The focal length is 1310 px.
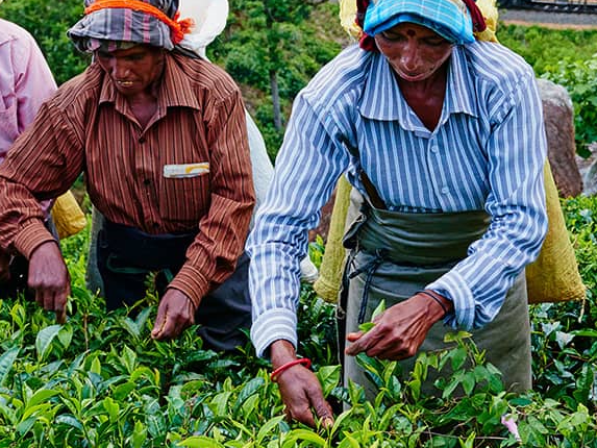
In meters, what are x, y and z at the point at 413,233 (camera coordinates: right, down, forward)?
(0.27, 0.02, 3.04)

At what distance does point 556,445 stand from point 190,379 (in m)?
0.96

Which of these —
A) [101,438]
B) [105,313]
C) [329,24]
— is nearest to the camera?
[101,438]

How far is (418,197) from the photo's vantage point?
9.83 ft

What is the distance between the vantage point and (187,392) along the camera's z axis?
9.41 feet

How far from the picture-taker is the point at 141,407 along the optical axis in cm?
264

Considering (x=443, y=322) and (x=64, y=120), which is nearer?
(x=443, y=322)

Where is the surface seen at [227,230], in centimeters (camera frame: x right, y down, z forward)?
(-18, 2, 343)

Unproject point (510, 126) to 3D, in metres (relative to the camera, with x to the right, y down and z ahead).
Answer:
(0.46, -0.21, 2.84)

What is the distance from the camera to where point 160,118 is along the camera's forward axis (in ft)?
11.6

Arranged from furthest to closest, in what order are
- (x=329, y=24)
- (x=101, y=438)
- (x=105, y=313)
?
(x=329, y=24), (x=105, y=313), (x=101, y=438)

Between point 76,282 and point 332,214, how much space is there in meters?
1.12

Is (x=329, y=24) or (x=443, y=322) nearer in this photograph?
(x=443, y=322)

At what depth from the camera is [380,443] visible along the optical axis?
2.21 meters

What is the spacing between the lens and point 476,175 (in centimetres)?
295

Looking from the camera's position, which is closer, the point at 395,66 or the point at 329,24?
the point at 395,66

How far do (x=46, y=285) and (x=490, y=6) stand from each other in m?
1.27

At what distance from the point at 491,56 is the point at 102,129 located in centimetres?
119

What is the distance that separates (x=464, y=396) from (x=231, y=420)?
0.47 metres

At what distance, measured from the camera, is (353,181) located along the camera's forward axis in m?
3.11

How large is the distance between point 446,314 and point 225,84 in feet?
3.97

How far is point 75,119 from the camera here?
360 centimetres

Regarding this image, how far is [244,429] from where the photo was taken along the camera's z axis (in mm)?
2365
